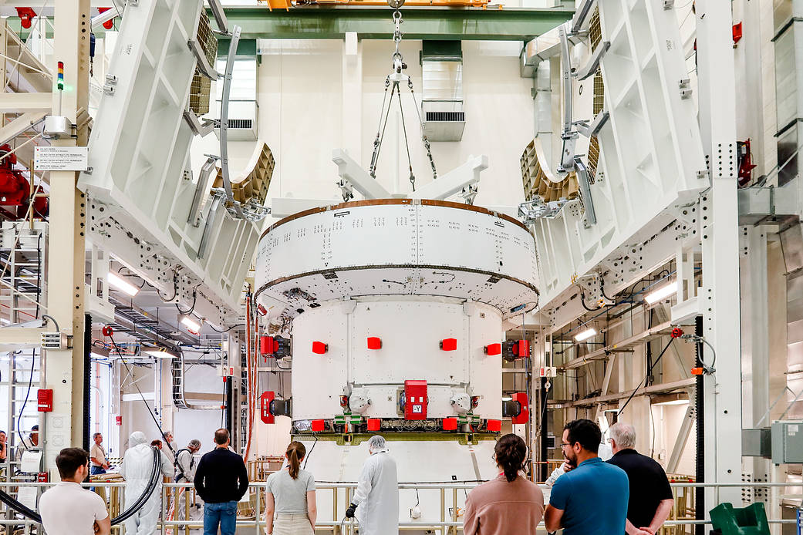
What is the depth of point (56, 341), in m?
7.789
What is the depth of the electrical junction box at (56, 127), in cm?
809.4
